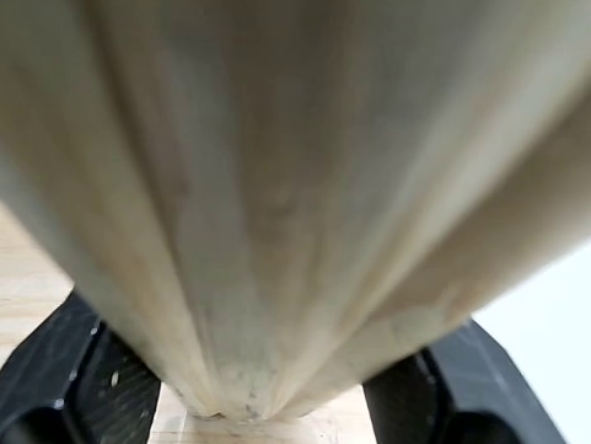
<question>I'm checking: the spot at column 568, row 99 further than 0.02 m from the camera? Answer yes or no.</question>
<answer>yes</answer>
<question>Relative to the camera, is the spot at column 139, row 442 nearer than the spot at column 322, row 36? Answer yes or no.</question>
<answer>no</answer>
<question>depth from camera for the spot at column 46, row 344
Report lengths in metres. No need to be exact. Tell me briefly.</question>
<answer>I'd say 0.06 m.</answer>
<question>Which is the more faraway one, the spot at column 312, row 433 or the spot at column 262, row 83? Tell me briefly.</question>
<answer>That's the spot at column 312, row 433.</answer>
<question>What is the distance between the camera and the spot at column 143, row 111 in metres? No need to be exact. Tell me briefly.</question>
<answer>Around 0.04 m.</answer>
